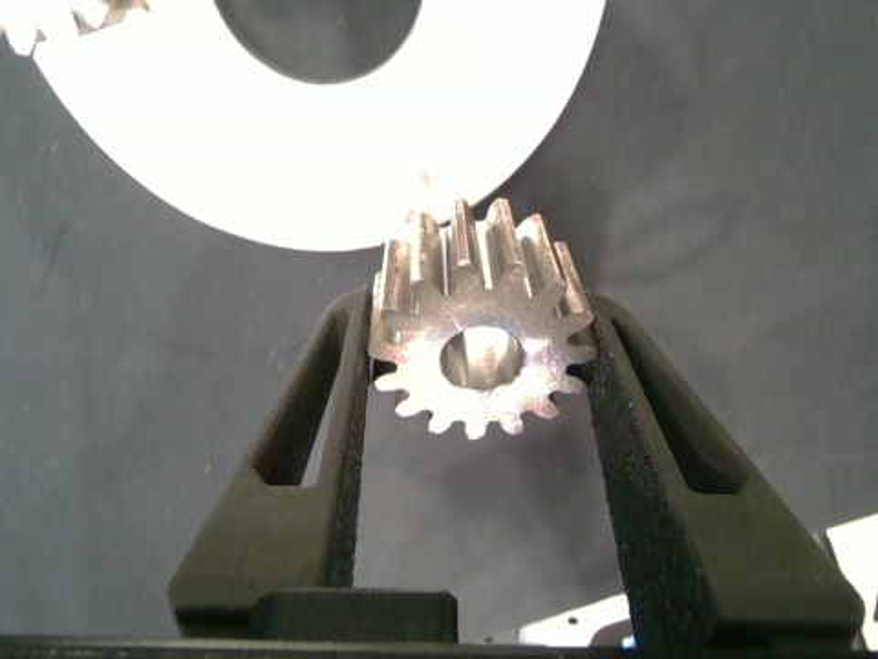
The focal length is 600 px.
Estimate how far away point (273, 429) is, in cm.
8.6
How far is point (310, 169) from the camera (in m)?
0.163
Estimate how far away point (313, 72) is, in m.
0.152
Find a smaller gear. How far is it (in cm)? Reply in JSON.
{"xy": [469, 290], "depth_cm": 10.0}
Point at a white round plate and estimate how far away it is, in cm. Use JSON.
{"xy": [386, 156], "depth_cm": 16.2}
